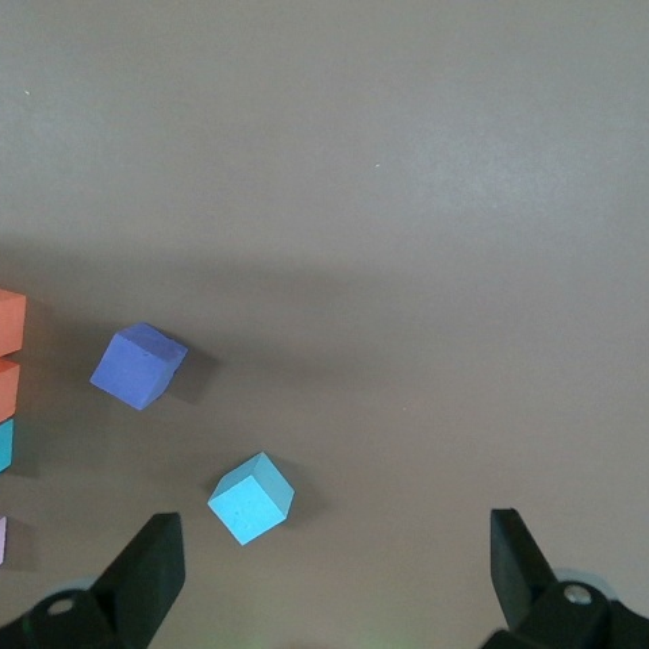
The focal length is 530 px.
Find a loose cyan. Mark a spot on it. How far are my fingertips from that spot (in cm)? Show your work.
Where the fingertips would meet: pixel (338, 517), depth ≈ 16.4 cm
Loose cyan: pixel (252, 498), depth ≈ 54.0 cm
Ahead = object depth - fingertip depth = 54.0 - 16.4 = 37.6 cm
Right of the fingertips ≈ -11.4 cm
Down from the fingertips ≈ 11.8 cm
Total distance = √(ahead² + right² + down²) = √(37.6² + (-11.4)² + 11.8²) = 41.0 cm
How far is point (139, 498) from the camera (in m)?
0.610
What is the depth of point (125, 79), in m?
0.511
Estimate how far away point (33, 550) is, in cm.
63.1
